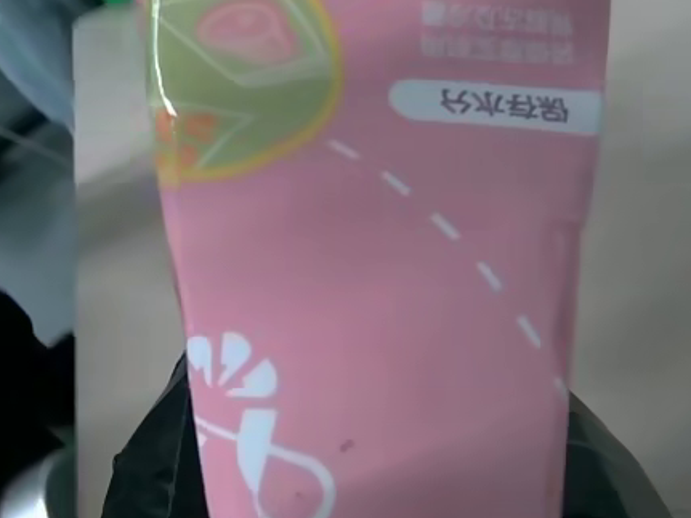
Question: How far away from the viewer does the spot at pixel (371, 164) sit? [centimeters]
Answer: It's 5.9 centimeters away.

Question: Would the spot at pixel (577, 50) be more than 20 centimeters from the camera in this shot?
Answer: nope

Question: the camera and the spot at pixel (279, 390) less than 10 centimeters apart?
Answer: yep

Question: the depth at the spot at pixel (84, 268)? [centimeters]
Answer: Around 33.4 centimeters.

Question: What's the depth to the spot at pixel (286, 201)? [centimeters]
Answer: Somewhere near 5.8 centimeters.

